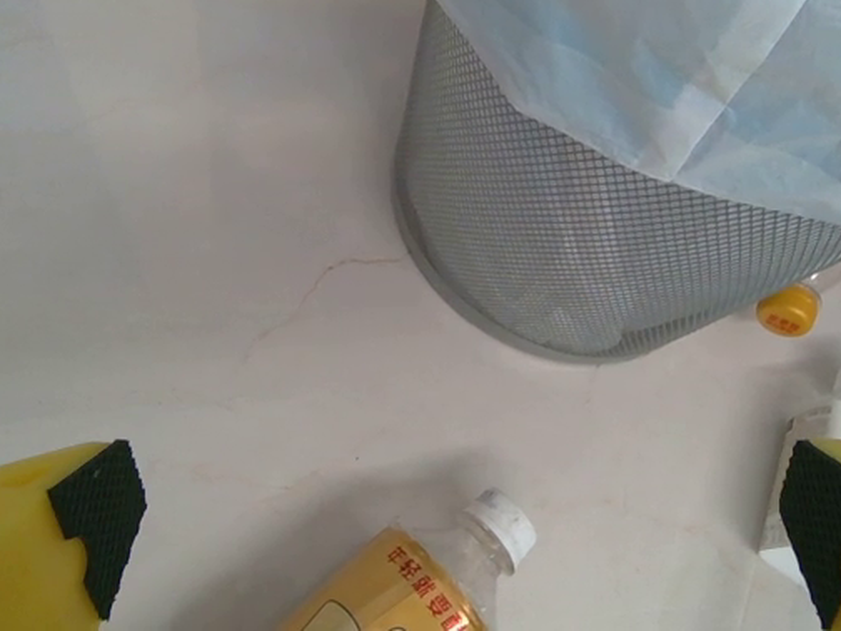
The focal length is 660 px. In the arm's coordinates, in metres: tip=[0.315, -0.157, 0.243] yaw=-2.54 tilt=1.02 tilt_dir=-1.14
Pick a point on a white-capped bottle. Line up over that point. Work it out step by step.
White-capped bottle: pixel (414, 580)
Going straight down, the gripper lands at: (318, 574)
Offset right in the picture ~ 0.030 m
Offset up in the picture ~ -0.005 m
Picture right, in the arm's axes = (cos(yaw), sin(yaw)) = (cos(-2.54), sin(-2.54)) = (-0.824, -0.566)
Picture up, in the arm's axes = (-sin(yaw), cos(yaw)) = (0.566, -0.824)
Move = offset right * picture right + offset up * picture up = 0.030 * (-0.824, -0.566) + (-0.005) * (0.566, -0.824) = (-0.028, -0.013) m
Target = tip + move = (0.315, -0.157) + (-0.028, -0.013) = (0.287, -0.170) m
Distance to move = sqrt((-0.028)**2 + (-0.013)**2) = 0.031 m
Already lined up (within 0.02 m)? 0.031 >= 0.02, so no
